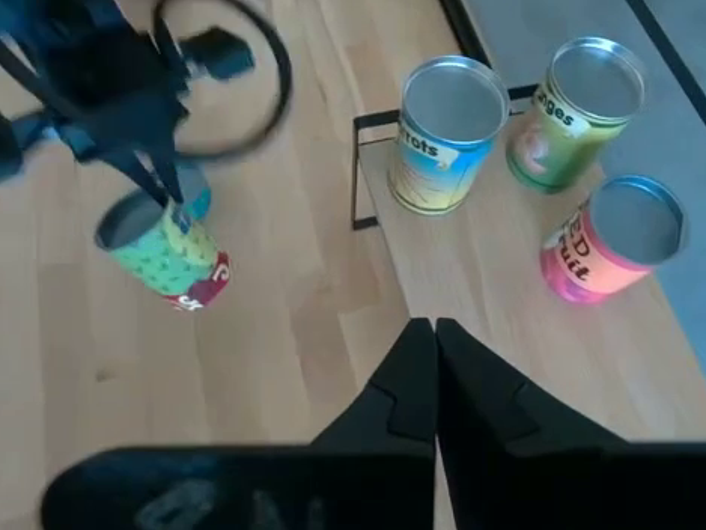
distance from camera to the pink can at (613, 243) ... 11.3 inches
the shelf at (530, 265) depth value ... 14.4 inches
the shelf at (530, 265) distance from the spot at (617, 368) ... 3.8 inches
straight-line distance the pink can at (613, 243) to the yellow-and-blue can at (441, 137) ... 4.8 inches
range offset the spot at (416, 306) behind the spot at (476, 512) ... 11.0 inches
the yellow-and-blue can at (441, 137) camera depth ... 11.5 inches
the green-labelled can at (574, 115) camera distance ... 12.1 inches
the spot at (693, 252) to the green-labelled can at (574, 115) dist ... 57.6 inches
